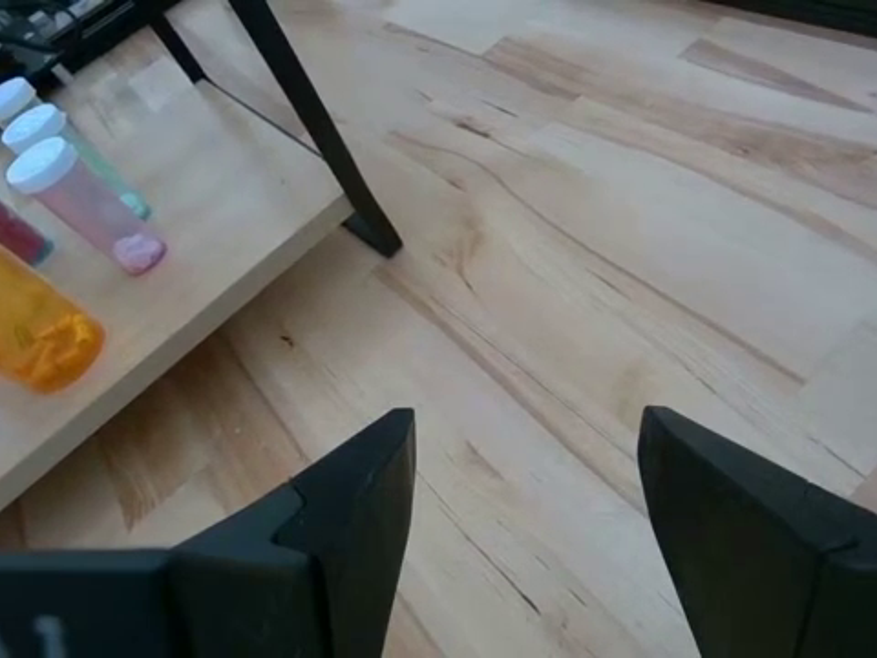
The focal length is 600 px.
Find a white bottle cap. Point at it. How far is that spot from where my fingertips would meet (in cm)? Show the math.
Where the fingertips would meet: at (527, 432), depth: about 10.9 cm
White bottle cap: at (39, 167), depth: about 23.5 cm
Forward = object depth - fingertip depth = 23.5 - 10.9 = 12.6 cm
Right of the fingertips: about -18.2 cm
Down from the fingertips: about -8.4 cm
Total distance = sqrt(forward^2 + right^2 + down^2) = sqrt(12.6^2 + (-18.2)^2 + (-8.4)^2) = 23.7 cm
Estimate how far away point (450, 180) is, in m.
0.317
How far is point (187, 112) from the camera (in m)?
0.364
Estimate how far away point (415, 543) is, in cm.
21.0
